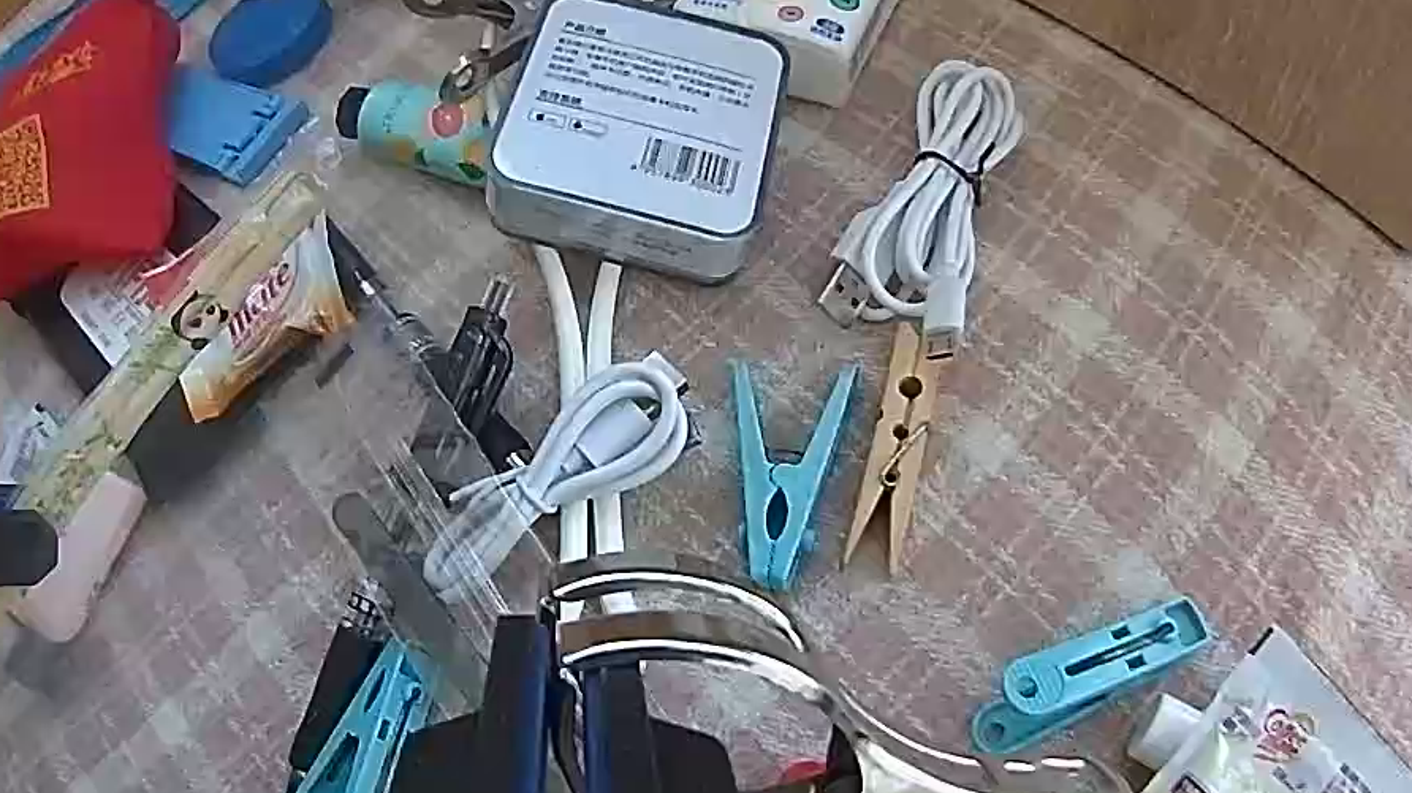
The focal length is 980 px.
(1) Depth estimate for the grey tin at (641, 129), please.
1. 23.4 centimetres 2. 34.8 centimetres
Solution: 1
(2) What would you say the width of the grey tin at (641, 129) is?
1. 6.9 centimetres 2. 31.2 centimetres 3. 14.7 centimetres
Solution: 1
